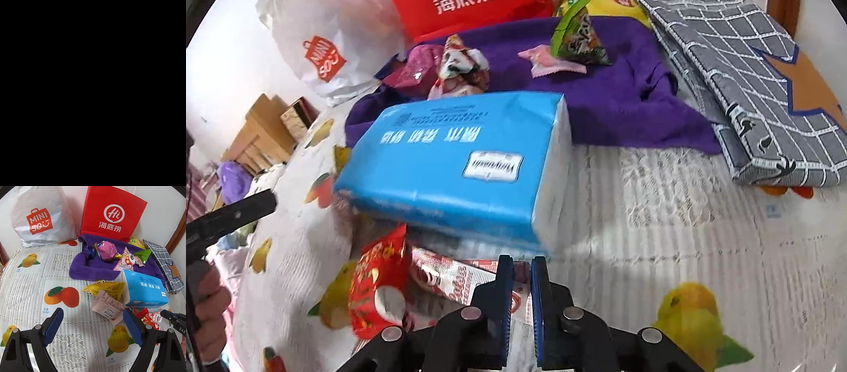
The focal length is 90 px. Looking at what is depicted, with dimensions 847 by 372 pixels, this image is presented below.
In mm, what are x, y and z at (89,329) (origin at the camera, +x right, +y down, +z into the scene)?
(-8, 102, 157)

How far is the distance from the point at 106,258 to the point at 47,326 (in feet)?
0.75

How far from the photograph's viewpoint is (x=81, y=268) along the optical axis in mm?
211

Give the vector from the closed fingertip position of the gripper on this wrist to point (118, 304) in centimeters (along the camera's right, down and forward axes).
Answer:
(5.1, 0.7, 4.0)

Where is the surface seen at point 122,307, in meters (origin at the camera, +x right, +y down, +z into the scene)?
(0.060, 0.058, 0.166)

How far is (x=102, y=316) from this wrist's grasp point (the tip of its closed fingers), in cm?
6.9

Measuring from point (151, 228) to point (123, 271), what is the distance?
490 millimetres

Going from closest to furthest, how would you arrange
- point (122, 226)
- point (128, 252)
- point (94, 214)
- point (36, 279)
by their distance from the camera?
1. point (36, 279)
2. point (128, 252)
3. point (94, 214)
4. point (122, 226)

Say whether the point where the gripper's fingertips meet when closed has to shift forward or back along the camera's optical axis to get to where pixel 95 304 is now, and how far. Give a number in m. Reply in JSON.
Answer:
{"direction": "forward", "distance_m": 0.049}

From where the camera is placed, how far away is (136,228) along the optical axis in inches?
16.41

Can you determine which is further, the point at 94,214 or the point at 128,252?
the point at 94,214

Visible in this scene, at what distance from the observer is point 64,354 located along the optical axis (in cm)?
11.3

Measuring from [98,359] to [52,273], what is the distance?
23.4 centimetres

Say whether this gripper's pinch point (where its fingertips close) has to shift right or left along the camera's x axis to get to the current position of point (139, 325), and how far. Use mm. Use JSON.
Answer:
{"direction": "right", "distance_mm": 45}

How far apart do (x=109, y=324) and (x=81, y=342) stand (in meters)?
0.07

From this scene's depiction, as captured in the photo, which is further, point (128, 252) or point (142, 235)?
point (142, 235)

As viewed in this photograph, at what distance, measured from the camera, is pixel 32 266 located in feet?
0.73

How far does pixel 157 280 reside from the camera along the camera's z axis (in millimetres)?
211

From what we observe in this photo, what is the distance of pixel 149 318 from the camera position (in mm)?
153

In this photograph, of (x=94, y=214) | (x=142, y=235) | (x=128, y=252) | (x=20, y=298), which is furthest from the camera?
(x=142, y=235)

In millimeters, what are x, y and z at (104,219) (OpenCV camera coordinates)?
(47, -237, 288)

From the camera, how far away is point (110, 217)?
0.28 metres

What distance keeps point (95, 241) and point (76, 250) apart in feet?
0.32

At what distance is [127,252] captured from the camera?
0.25m

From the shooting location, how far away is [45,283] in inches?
7.86

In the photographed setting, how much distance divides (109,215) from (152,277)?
0.27 meters

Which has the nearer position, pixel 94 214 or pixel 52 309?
pixel 52 309
